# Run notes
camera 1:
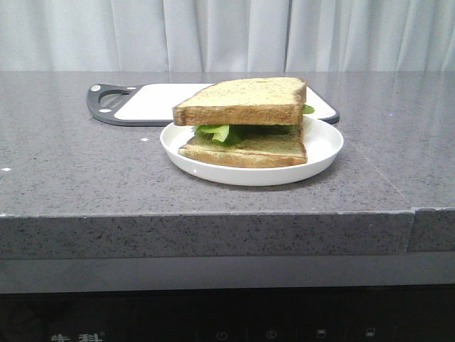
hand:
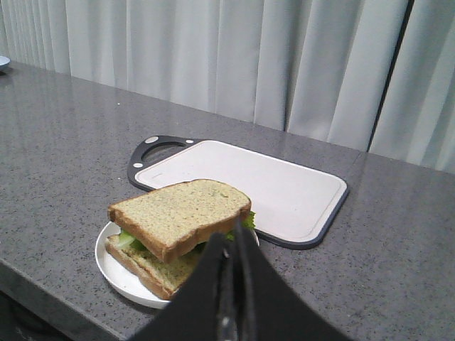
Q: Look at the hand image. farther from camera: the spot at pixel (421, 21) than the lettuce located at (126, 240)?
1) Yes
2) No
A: 1) Yes
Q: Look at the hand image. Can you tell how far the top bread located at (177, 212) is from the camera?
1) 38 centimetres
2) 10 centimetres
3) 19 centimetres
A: 1) 38 centimetres
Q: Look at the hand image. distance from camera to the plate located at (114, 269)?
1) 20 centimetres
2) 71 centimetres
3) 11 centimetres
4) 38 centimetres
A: 4) 38 centimetres
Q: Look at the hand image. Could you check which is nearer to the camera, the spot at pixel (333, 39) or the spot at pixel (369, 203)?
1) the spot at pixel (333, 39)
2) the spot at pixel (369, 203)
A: 2) the spot at pixel (369, 203)
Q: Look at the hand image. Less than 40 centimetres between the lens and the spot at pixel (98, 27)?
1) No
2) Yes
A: 1) No
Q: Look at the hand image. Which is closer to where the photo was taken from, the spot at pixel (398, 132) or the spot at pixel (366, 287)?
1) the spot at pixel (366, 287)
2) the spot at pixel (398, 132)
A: 1) the spot at pixel (366, 287)
